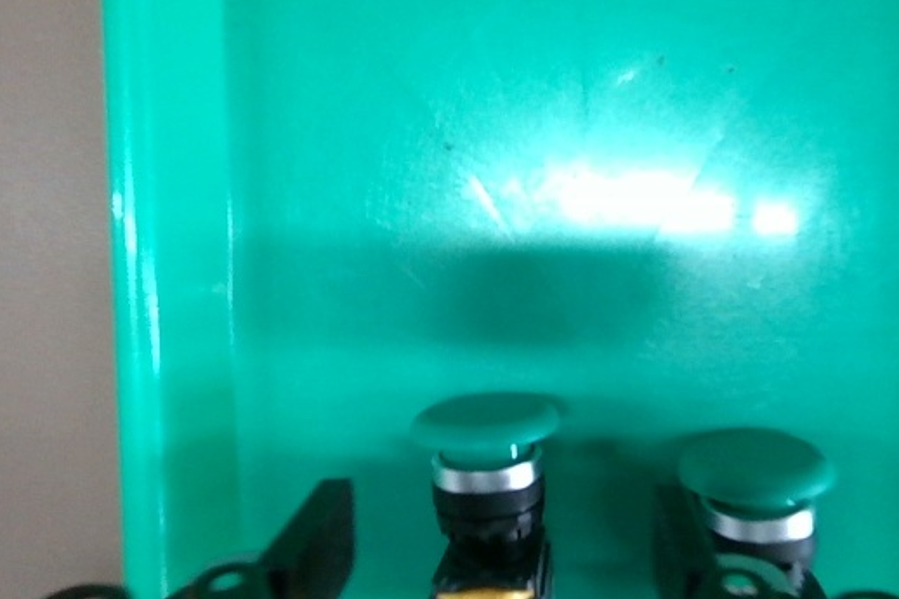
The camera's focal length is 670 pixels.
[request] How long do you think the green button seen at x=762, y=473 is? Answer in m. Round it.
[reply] Approximately 0.04m.
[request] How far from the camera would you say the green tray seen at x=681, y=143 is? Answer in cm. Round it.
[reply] Approximately 19cm.
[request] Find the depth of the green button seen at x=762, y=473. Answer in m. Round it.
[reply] Approximately 0.18m.
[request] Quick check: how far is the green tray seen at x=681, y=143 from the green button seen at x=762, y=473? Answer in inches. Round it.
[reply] Approximately 4in.
